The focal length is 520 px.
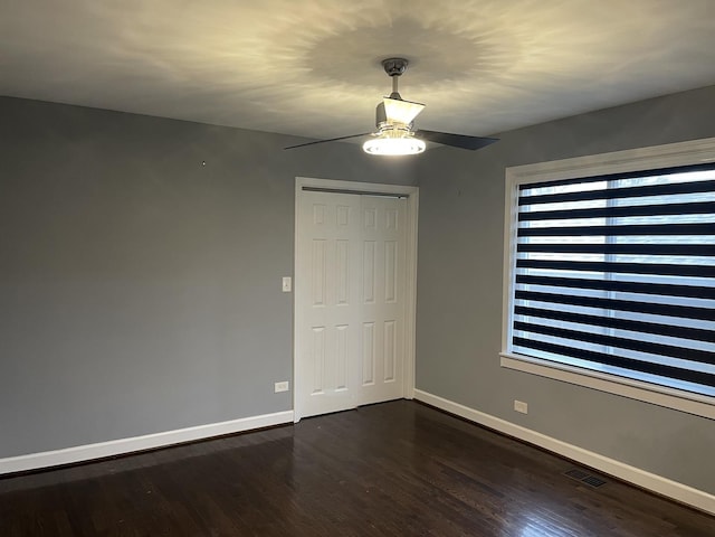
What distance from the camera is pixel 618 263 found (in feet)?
11.7

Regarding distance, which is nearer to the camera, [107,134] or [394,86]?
[394,86]

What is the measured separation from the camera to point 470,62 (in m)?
2.64

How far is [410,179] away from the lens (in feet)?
17.0

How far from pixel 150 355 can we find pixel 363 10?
2.94m

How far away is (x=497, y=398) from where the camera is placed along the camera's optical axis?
4391mm

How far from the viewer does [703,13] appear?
2074mm

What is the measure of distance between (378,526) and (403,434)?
4.83 feet

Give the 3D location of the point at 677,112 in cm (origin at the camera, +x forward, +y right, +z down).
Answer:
(318, 194, -95)

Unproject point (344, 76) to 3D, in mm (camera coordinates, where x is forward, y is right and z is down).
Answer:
(2881, -71, -1053)

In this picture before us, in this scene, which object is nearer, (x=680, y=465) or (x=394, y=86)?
(x=394, y=86)

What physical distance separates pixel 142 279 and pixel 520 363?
2.97 m

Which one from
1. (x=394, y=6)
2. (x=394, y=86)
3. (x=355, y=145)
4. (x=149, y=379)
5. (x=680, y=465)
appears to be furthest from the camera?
(x=355, y=145)

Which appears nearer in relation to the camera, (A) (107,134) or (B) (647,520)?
(B) (647,520)

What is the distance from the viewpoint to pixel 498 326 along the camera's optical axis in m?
4.36

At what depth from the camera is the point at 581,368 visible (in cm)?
377

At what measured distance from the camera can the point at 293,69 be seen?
9.14 ft

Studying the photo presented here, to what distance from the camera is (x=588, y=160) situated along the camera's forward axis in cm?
368

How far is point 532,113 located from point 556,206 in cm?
74

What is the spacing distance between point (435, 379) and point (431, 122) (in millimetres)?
2435

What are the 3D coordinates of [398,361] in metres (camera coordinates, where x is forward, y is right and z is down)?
(5.30, 0.41, 0.94)

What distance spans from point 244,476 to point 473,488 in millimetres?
1508

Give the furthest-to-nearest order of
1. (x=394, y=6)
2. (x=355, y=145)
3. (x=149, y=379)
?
(x=355, y=145)
(x=149, y=379)
(x=394, y=6)
